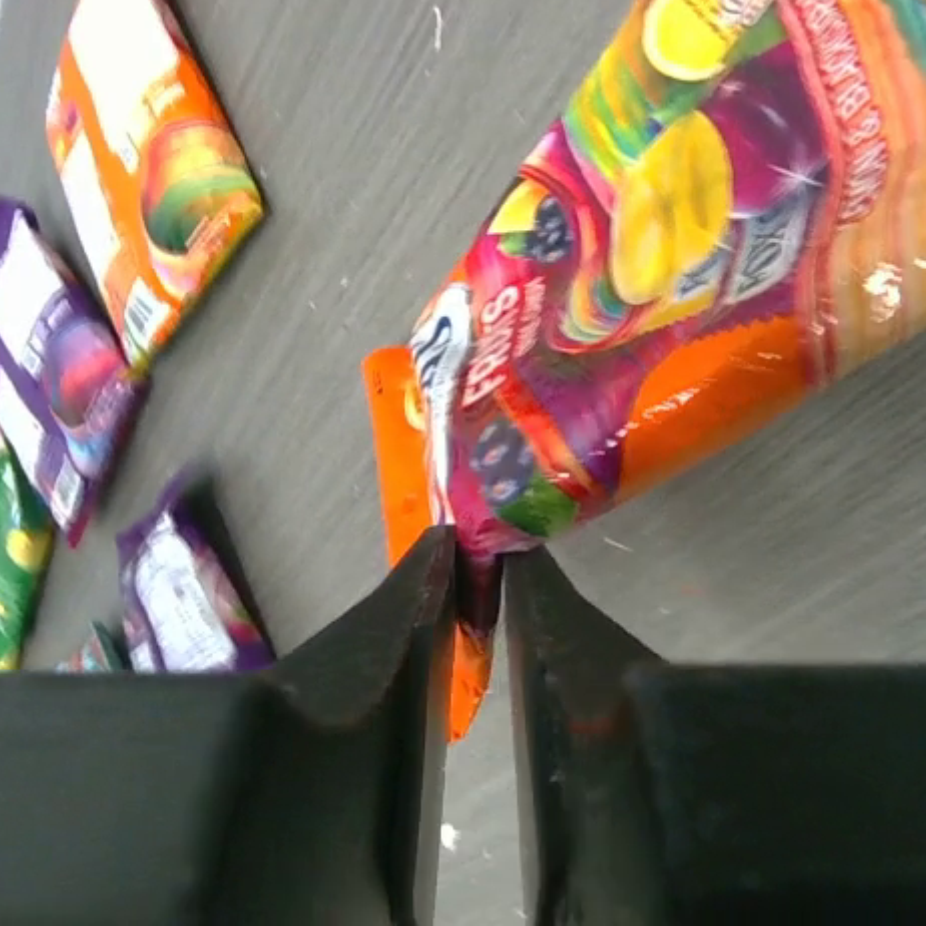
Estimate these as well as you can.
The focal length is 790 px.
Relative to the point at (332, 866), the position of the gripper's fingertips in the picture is higher.
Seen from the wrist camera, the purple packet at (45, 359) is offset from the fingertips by 235 millimeters to the left.
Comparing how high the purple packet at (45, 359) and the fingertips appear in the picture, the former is higher.
